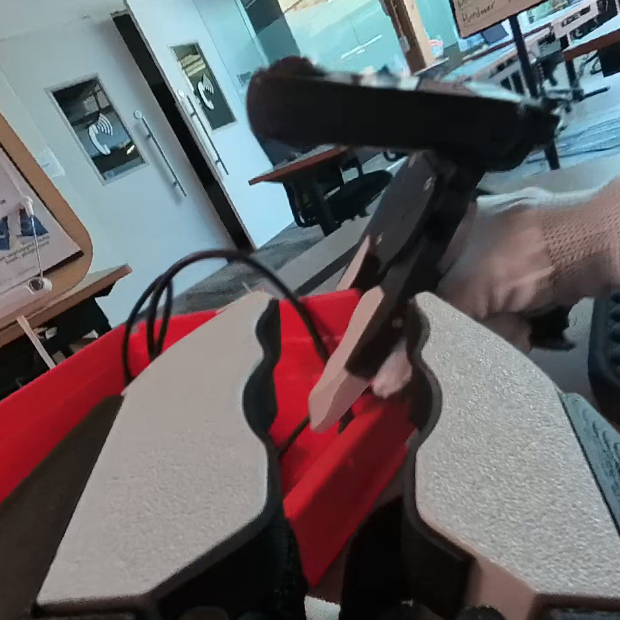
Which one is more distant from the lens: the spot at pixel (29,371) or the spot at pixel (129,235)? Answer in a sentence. The spot at pixel (129,235) lies farther out.
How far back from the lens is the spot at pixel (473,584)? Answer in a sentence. The camera is 0.063m from the spot at pixel (473,584).
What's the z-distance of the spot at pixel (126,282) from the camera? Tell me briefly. Roughly 4.931m from the viewpoint.
